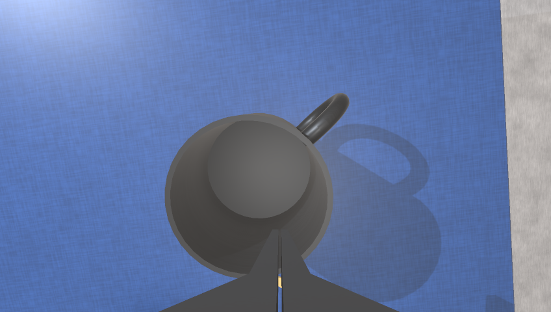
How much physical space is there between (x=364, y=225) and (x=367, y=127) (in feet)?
0.27

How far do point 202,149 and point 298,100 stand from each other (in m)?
0.09

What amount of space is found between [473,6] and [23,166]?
38.3 centimetres

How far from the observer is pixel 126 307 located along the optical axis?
29.9cm

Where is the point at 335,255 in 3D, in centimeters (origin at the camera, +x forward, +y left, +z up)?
(29.2, -5.1, -8.5)

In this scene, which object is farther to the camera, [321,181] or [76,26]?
[76,26]

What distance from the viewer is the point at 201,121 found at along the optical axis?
0.28 m

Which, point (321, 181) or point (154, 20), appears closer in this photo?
point (321, 181)

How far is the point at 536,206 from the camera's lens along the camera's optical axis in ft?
3.77

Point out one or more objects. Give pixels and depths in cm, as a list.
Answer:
- mug (251,187): 28.0 cm

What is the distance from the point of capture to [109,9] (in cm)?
26.6

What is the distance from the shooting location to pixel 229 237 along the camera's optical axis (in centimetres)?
23.0

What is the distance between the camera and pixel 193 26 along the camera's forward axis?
0.878ft

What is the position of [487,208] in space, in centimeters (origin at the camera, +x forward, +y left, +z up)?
(28.5, -17.7, -4.4)

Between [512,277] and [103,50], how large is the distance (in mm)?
388

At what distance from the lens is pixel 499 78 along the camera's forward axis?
0.27 meters

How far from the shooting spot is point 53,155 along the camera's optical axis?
11.09 inches

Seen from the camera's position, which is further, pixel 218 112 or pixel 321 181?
pixel 218 112
